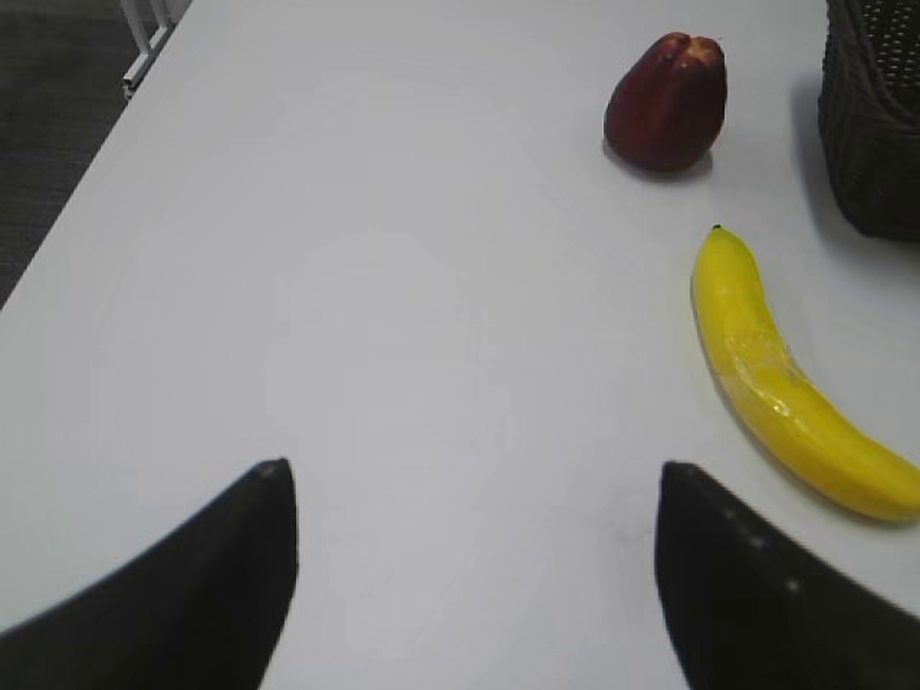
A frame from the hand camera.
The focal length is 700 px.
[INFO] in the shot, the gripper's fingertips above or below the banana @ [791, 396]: Below.
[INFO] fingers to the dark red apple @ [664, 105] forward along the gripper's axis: 36.9cm.
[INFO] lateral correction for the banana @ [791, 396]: Right.
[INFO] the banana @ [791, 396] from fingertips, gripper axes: 16.6cm right, 9.1cm down, 23.2cm forward.
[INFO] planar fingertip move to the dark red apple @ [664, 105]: 12.2cm right, 4.6cm up.
